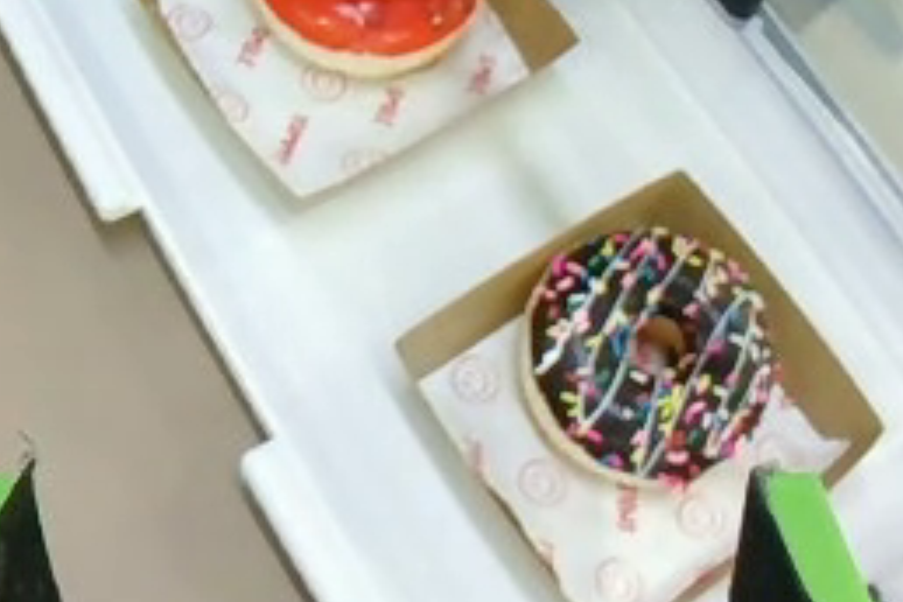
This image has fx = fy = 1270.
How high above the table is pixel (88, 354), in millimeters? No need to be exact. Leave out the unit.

0

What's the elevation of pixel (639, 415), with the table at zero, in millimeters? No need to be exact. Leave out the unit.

40

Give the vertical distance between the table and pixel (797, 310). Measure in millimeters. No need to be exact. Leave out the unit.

36

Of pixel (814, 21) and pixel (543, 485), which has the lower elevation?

pixel (543, 485)

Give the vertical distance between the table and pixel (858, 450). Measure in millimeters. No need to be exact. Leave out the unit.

29

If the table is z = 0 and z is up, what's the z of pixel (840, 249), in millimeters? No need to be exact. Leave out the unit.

18

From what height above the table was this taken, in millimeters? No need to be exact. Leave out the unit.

431

